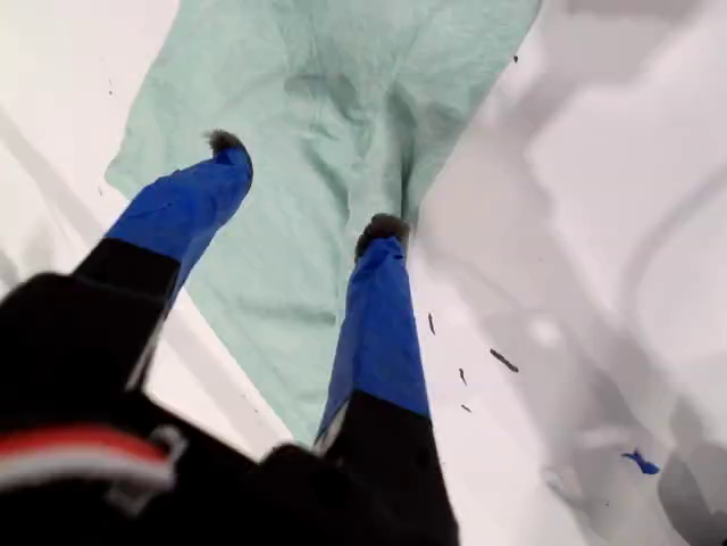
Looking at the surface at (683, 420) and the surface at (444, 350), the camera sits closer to the surface at (683, 420).
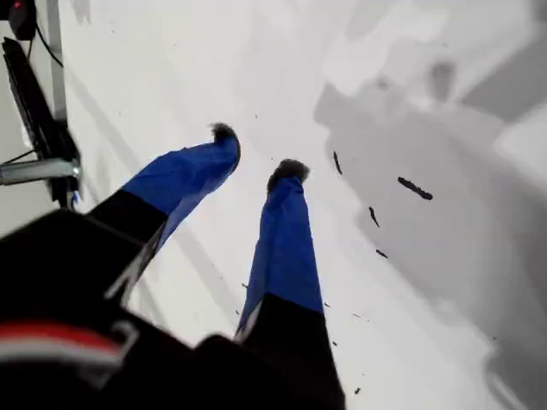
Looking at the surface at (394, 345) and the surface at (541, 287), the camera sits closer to the surface at (541, 287).
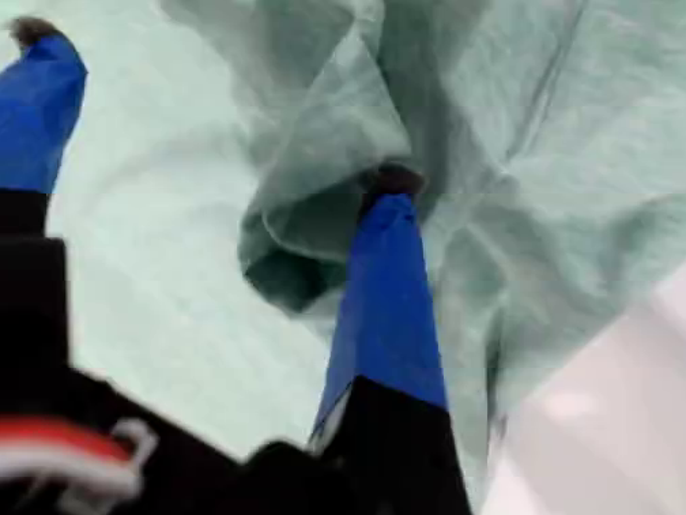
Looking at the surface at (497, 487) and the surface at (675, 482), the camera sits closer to the surface at (675, 482).
